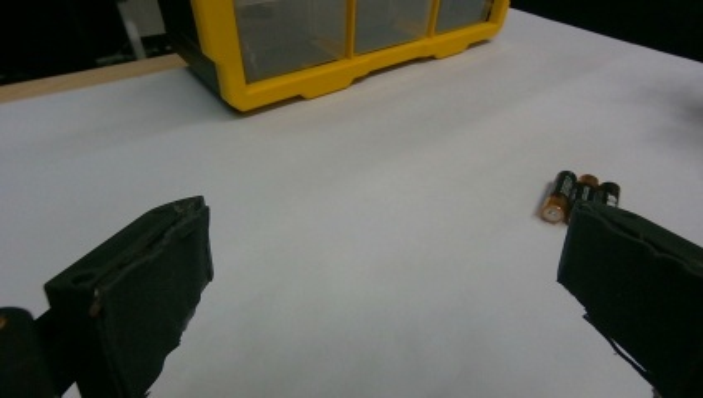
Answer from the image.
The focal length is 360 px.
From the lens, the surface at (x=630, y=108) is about 36.9 cm away.
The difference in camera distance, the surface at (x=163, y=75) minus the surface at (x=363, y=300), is 18.4 cm.
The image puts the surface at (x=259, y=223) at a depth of 22.9 cm.
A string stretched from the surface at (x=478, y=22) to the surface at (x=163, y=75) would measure 38.8 cm.
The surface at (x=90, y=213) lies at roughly 22.8 cm from the camera.
